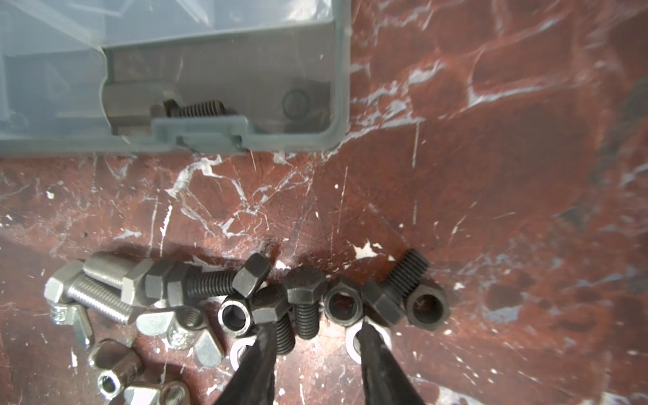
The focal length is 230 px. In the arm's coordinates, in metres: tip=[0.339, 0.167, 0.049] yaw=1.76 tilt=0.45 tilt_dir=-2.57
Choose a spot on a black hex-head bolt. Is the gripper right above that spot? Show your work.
Black hex-head bolt: at (304, 304)
Going straight down, the gripper lands at: (322, 302)
Error right in the image ≈ -0.009 m
Error up in the image ≈ 0.000 m
Image right, in the arm's axes = (cos(yaw), sin(yaw)) = (cos(1.76), sin(1.76)) = (-0.188, 0.982)
Image up, in the arm's axes = (-sin(yaw), cos(yaw)) = (-0.982, -0.188)
Move = error right × image right + error up × image up = -0.009 × (-0.188, 0.982) + 0.000 × (-0.982, -0.188) = (0.002, -0.009) m
Target = tip + move = (0.339, 0.167) + (0.002, -0.009) = (0.341, 0.158) m
Distance to move = √(0.002² + (-0.009)²) = 0.009 m
Lined up (within 0.02 m)? 0.009 < 0.02, so yes
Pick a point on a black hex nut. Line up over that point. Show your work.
Black hex nut: at (343, 304)
Going straight down, the gripper lands at: (322, 302)
Error right in the image ≈ 0.011 m
Error up in the image ≈ -0.003 m
Image right, in the arm's axes = (cos(yaw), sin(yaw)) = (cos(1.76), sin(1.76)) = (-0.188, 0.982)
Image up, in the arm's axes = (-sin(yaw), cos(yaw)) = (-0.982, -0.188)
Move = error right × image right + error up × image up = 0.011 × (-0.188, 0.982) + (-0.003) × (-0.982, -0.188) = (0.001, 0.011) m
Target = tip + move = (0.339, 0.167) + (0.001, 0.011) = (0.340, 0.178) m
Distance to move = √(0.001² + 0.011²) = 0.011 m
Already lined up (within 0.02 m)? 0.011 < 0.02, so yes
